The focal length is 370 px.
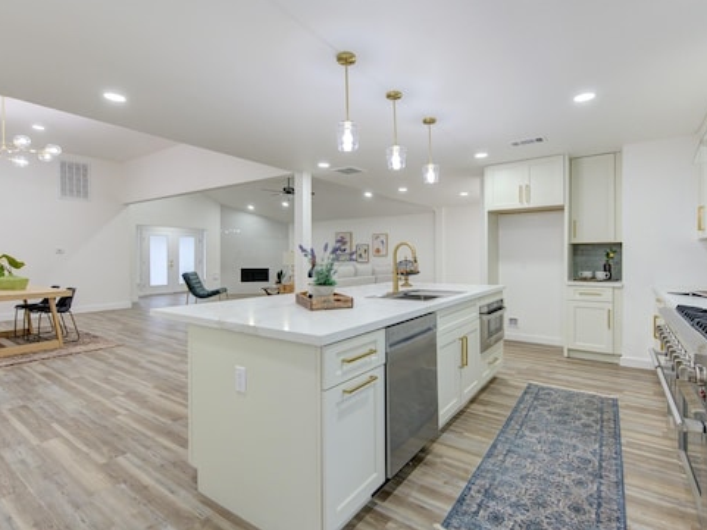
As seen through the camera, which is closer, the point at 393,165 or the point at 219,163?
the point at 393,165

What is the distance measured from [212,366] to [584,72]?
296 centimetres

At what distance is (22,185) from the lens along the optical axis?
7.10m

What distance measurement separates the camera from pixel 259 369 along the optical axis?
1.67 metres

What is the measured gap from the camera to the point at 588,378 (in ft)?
12.1

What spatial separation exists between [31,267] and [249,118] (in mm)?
6712

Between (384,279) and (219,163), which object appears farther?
(384,279)

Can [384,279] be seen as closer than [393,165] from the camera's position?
No

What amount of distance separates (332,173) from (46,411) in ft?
14.0

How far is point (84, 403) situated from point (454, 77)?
3925 mm

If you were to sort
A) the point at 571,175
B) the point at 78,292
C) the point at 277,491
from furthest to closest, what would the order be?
the point at 78,292
the point at 571,175
the point at 277,491

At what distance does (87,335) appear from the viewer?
576 cm

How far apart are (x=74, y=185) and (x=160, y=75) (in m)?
6.85

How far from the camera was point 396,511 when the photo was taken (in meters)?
1.84

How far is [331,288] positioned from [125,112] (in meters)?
2.58

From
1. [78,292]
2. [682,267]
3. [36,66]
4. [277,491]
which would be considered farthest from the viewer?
[78,292]

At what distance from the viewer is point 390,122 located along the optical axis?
3445 millimetres

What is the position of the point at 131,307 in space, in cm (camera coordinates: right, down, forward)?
(-509, 97, 865)

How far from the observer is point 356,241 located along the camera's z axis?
1165 centimetres

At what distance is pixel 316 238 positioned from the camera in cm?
1291

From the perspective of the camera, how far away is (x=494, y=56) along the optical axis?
2.27m

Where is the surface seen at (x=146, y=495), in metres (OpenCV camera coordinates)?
(-1.08, 1.20, 1.98)

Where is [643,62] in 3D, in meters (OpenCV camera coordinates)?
(1.87, -1.31, 2.31)
